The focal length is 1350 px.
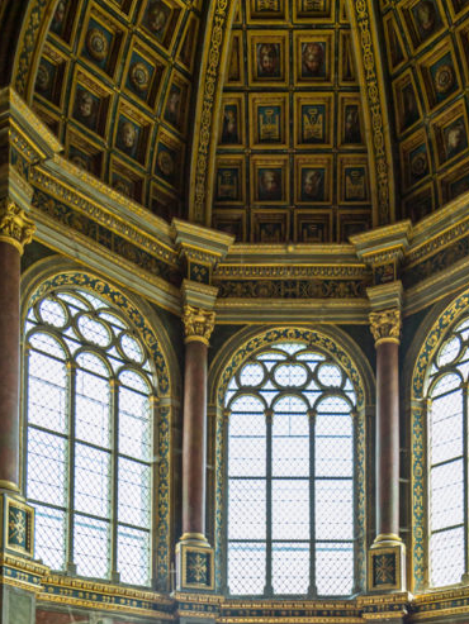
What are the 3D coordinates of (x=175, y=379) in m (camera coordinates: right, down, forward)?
(-1.19, 1.36, 27.47)

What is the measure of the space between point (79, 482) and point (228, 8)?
10230 mm

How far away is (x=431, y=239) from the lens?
2728cm

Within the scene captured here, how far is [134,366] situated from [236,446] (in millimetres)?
2823

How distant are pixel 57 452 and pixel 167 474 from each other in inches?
106

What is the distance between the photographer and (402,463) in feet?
88.4

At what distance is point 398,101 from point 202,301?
6057 mm

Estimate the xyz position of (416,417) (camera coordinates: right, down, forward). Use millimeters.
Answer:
(3662, 2117, 27083)

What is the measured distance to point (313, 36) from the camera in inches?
1132

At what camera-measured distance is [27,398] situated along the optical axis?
80.5 feet

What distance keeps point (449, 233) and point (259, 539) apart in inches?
286

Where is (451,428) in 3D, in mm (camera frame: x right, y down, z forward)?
(4300, 2306, 26588)

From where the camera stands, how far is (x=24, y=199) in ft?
78.3

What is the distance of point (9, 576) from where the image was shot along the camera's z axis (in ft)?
71.2

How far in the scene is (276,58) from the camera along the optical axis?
95.3ft

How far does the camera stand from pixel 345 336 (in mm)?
28158

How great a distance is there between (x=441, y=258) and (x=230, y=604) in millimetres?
8022

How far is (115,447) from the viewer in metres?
26.2
